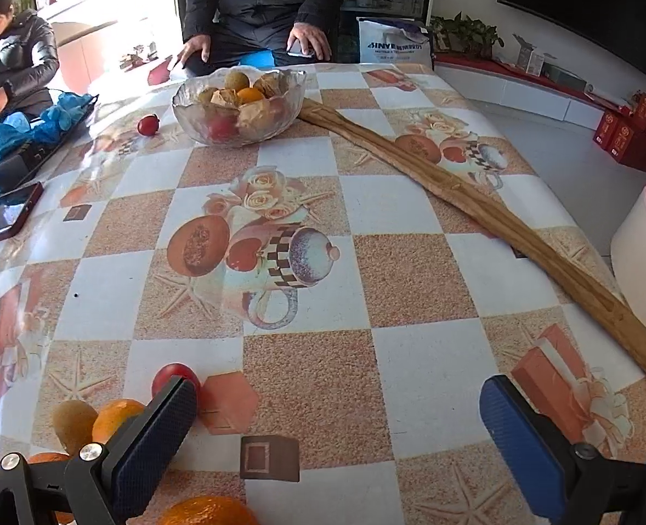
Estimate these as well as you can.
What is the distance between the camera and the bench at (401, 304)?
~17.4 cm
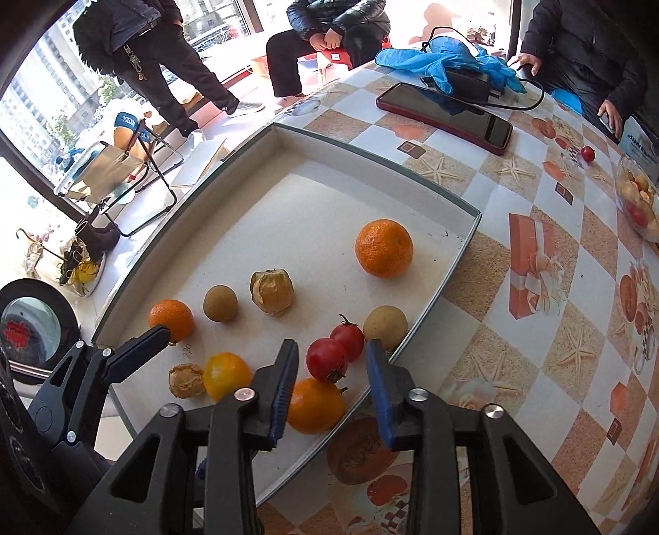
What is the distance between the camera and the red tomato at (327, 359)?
~12.3 cm
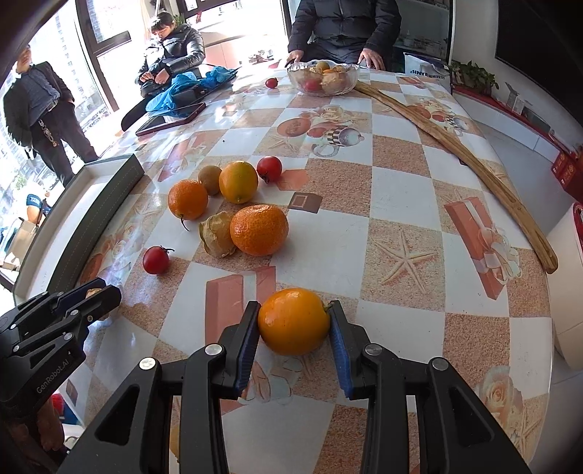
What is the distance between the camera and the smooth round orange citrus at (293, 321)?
~9.7 cm
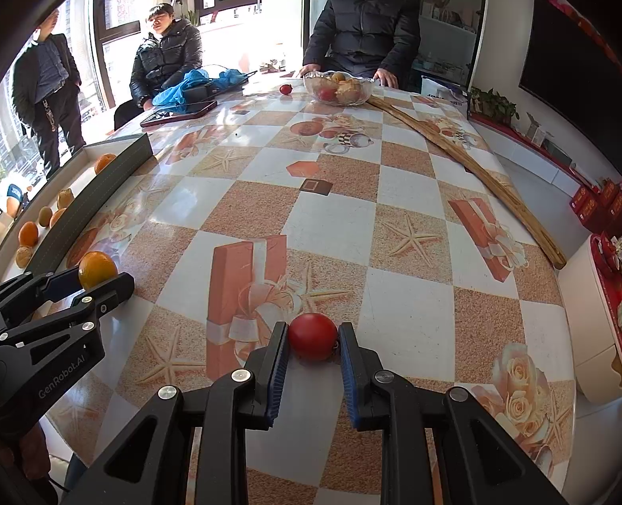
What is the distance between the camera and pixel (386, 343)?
~12.2 cm
